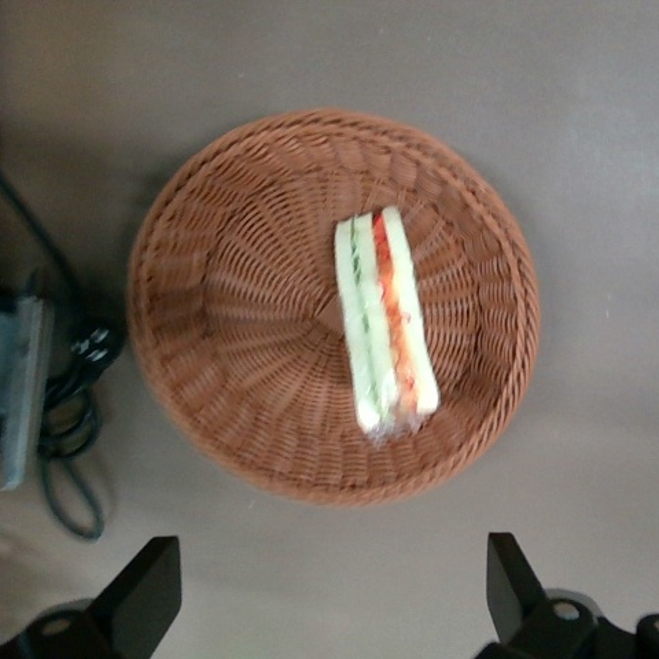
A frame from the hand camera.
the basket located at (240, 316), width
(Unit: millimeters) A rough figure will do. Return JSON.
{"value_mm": 285}

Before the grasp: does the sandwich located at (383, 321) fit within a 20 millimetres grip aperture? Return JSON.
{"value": false}

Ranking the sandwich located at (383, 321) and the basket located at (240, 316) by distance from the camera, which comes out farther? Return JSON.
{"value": "basket"}

